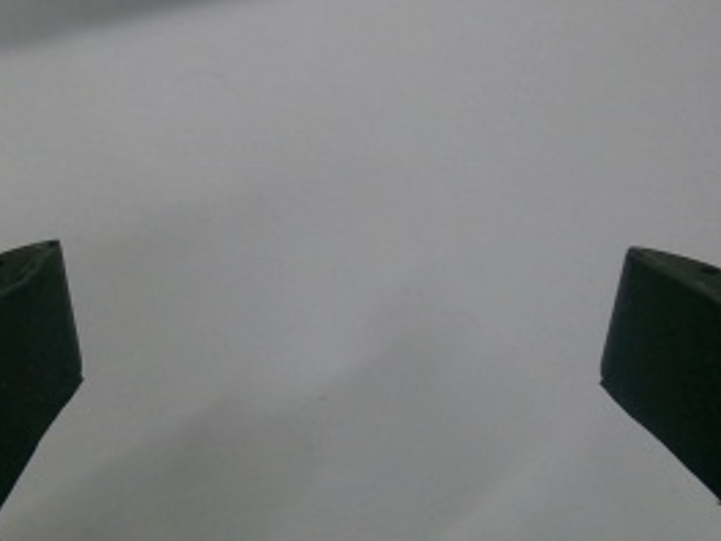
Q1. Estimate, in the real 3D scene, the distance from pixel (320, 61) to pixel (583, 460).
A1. 15.4 centimeters

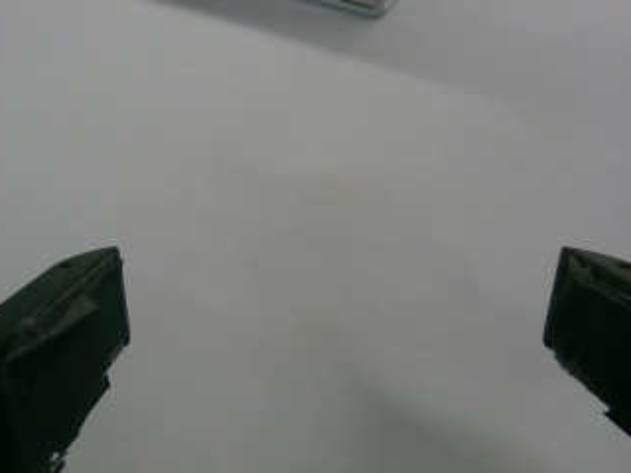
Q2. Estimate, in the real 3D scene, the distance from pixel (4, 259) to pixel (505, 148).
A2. 21.9 centimeters

